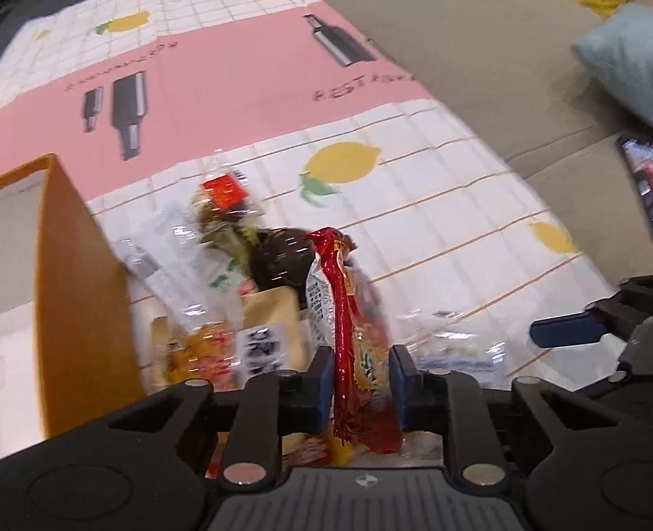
Query: how far point (396, 318) from the beige sofa located at (473, 47)
Tell me briefly.
Result: Looks like 16.4 inches.
Query: How far do you reckon point (617, 376) is from the orange box located at (75, 287)? Tell me briefly.
Result: Just about 9.5 inches.
Query: By what amount is point (192, 11) deeper than the orange box located at (75, 287)? Answer in a sentence.
Result: Depth difference is 14.1 inches.
